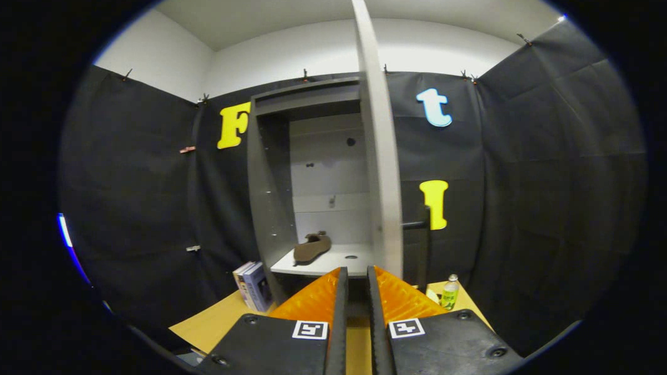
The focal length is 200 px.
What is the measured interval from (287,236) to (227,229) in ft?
1.64

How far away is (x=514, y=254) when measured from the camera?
64.9 cm

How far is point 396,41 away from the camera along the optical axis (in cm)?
95.8

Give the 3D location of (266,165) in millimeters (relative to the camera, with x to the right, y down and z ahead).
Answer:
(-223, -84, 649)

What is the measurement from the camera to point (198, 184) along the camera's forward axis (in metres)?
1.03

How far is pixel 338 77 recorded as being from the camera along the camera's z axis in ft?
3.18

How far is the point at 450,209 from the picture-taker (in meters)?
0.94

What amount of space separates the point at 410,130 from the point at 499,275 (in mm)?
1057

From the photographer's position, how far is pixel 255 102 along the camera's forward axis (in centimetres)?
56.7

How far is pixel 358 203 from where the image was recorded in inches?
31.41

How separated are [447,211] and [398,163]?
40.0cm

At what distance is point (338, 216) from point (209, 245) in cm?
85.2

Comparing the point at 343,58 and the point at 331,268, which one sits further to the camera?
the point at 343,58

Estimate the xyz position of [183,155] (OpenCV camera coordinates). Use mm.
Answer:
(-920, -211, 983)

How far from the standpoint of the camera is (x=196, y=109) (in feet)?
3.45

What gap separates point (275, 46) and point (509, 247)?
1993 mm

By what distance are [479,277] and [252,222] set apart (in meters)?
1.36

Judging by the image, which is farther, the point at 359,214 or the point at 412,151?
the point at 412,151

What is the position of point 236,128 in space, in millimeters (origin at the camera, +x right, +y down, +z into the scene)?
(-552, -370, 1006)

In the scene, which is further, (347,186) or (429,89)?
(429,89)

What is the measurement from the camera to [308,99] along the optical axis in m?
0.56
